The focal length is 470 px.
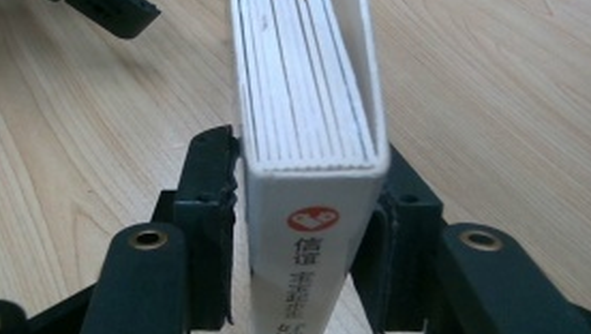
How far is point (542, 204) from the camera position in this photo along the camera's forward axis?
208 millimetres

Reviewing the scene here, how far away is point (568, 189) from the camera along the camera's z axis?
0.701 feet

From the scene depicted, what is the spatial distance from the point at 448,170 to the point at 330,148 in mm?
163

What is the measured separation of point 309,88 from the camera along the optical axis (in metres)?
0.069

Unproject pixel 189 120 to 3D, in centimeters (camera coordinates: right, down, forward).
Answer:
(-5.2, -2.2, 22.0)

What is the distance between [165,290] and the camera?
60 mm

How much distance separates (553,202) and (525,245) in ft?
0.089

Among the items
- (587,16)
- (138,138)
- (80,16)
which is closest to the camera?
(138,138)

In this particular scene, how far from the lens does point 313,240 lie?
0.242 feet

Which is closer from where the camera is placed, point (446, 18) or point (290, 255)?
point (290, 255)

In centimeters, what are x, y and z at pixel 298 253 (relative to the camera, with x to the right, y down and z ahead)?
(0.0, 1.4, 7.5)

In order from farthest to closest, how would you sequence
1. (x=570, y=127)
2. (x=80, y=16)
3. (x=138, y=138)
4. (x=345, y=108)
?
(x=80, y=16) > (x=570, y=127) > (x=138, y=138) > (x=345, y=108)

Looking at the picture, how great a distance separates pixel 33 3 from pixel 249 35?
0.257 meters

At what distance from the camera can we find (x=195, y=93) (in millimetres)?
231

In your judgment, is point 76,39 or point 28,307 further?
point 76,39

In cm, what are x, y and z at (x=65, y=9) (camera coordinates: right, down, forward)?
(-14.0, -9.5, 26.2)

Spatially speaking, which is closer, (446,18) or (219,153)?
(219,153)

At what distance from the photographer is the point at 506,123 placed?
0.234m

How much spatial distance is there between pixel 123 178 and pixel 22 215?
43mm

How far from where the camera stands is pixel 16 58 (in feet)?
0.773

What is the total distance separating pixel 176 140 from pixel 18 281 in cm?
8.7

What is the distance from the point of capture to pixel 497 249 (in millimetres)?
73
